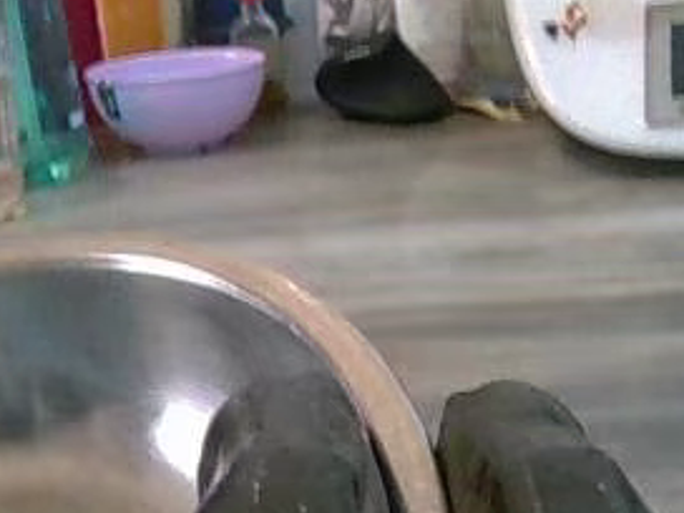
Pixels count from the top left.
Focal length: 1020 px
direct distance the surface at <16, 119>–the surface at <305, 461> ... 60.2 cm
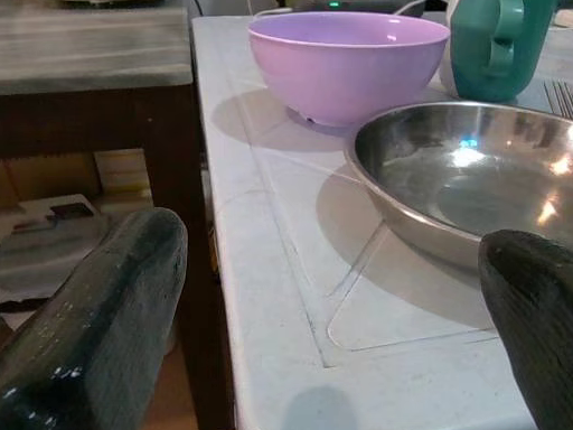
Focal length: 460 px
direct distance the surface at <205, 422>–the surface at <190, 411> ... 7.5 cm
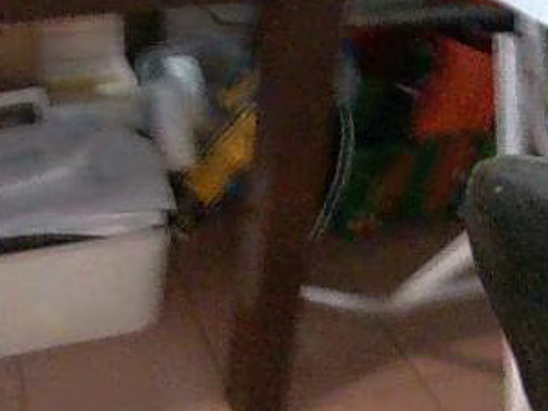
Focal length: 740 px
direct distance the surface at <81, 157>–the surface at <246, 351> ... 34.2 cm
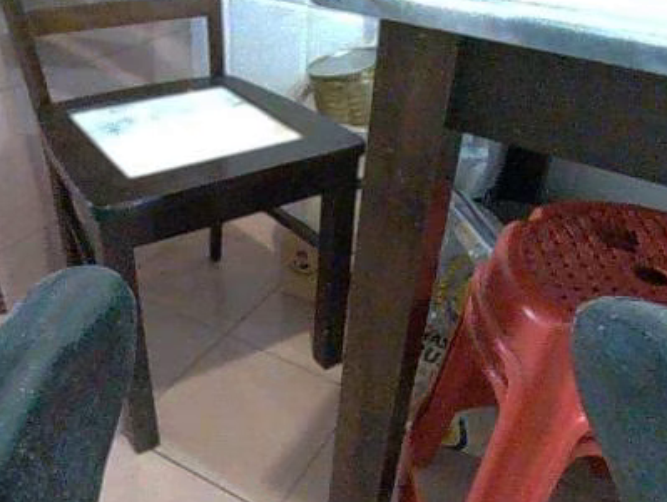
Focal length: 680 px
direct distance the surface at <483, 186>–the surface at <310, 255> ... 37.2 cm
